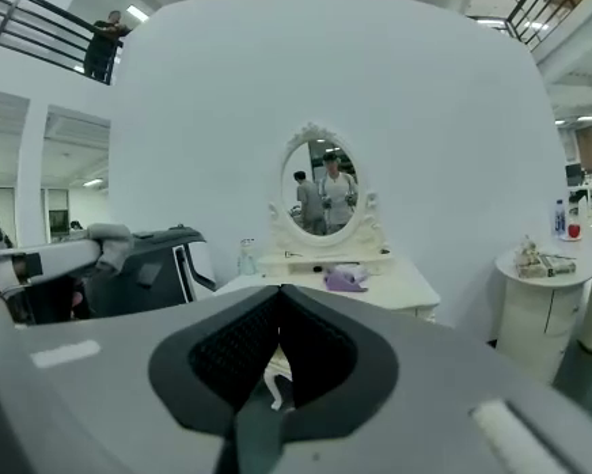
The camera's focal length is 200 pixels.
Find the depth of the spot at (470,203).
Somewhere near 960 mm.
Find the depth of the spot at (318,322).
Somewhere near 86 mm.
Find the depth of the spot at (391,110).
Somewhere near 954 mm.
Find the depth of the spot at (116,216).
Somewhere near 1689 mm.
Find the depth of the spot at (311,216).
Somewhere near 1220 mm.
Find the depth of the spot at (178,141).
Somewhere near 1316 mm.
